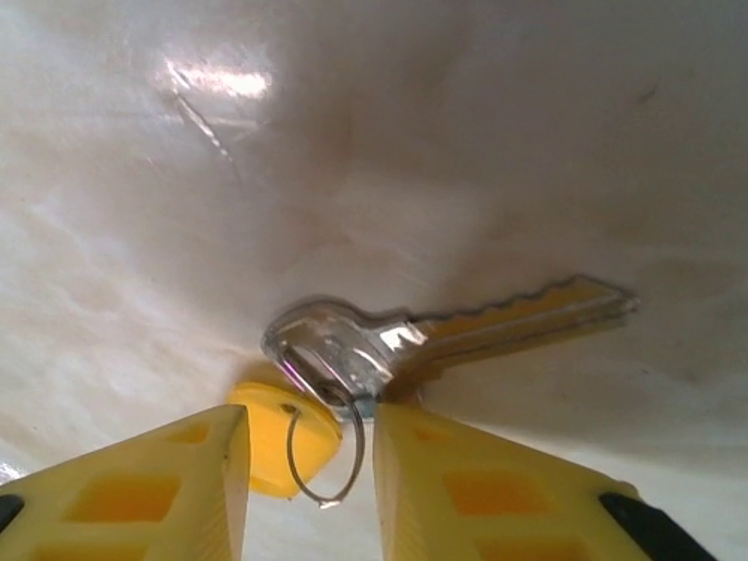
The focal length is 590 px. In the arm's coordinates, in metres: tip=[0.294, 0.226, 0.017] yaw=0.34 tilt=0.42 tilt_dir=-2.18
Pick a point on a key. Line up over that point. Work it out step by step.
Key: pixel (326, 344)
Where the gripper would land: (326, 394)
Gap right in the picture ≈ -0.001 m
Gap up in the picture ≈ 0.013 m
Picture right, in the arm's axes = (cos(yaw), sin(yaw)) = (cos(0.34), sin(0.34)) = (0.943, 0.333)
Picture up, in the arm's axes = (-sin(yaw), cos(yaw)) = (-0.333, 0.943)
Move = gap right · picture right + gap up · picture up = -0.001 · (0.943, 0.333) + 0.013 · (-0.333, 0.943) = (-0.005, 0.012) m
Target = tip + move = (0.294, 0.226) + (-0.005, 0.012) = (0.289, 0.238) m
Distance to move = √((-0.005)² + 0.012²) = 0.013 m
Lined up to begin with (within 0.02 m)? 0.013 < 0.02, so yes
